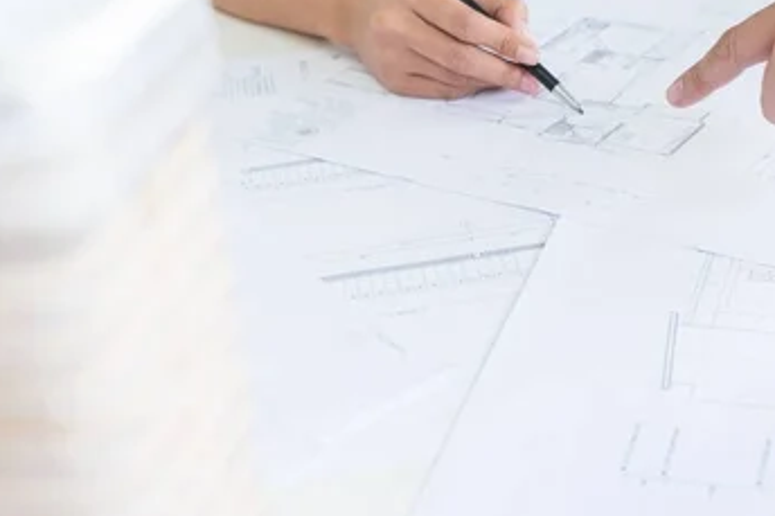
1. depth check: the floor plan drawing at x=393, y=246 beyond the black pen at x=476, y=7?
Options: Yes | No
No
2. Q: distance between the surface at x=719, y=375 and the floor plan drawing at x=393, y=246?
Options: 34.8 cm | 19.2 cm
19.2 cm
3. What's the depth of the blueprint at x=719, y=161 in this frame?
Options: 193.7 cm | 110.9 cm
110.9 cm
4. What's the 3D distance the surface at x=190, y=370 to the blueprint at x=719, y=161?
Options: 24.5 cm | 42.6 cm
42.6 cm
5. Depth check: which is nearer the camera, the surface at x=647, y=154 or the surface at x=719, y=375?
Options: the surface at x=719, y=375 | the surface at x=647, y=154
the surface at x=719, y=375
